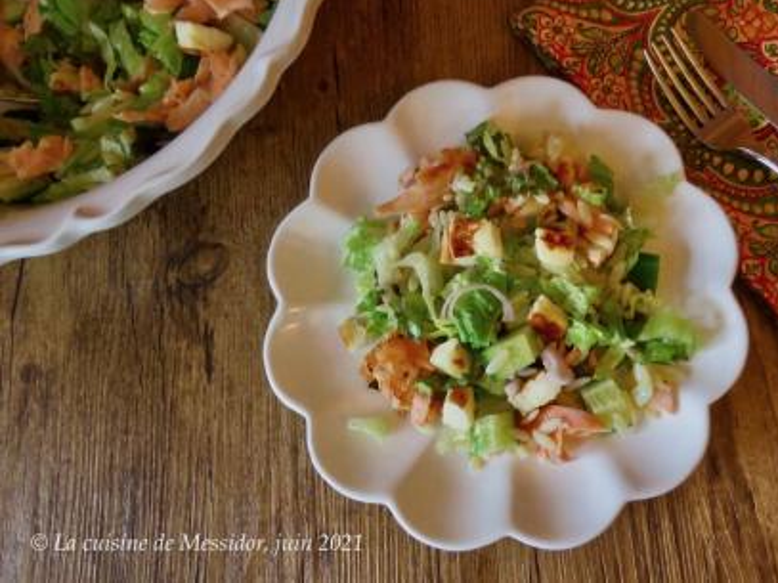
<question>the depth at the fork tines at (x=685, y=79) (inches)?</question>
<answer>Roughly 21.0 in from the viewpoint.</answer>
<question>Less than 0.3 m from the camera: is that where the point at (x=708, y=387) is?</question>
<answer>No.</answer>
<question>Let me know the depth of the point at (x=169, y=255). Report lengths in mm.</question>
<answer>It's about 535 mm away.</answer>
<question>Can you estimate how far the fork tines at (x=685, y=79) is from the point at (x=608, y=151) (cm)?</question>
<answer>Roughly 5.6 cm.</answer>
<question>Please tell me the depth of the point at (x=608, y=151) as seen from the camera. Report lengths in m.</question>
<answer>Estimated at 0.512 m.</answer>
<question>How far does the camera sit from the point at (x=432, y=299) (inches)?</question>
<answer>Estimated at 19.6 in.</answer>
